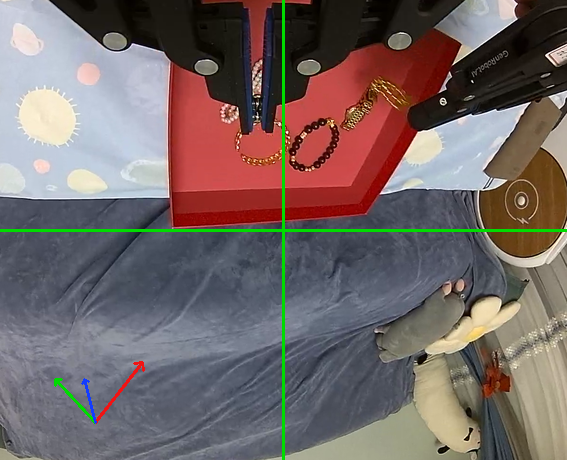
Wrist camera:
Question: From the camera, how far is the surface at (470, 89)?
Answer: 11.1 centimetres.

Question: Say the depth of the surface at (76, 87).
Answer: 17.7 centimetres.

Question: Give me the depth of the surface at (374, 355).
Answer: 130.1 centimetres.

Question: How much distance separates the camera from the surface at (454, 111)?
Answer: 15.4 centimetres.

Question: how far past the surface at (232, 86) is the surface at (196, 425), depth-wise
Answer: 80.5 centimetres.

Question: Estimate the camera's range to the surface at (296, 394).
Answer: 103.7 centimetres.

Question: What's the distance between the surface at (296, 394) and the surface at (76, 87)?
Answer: 117.6 centimetres.

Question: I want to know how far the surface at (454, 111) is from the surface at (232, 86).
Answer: 14.4 centimetres.

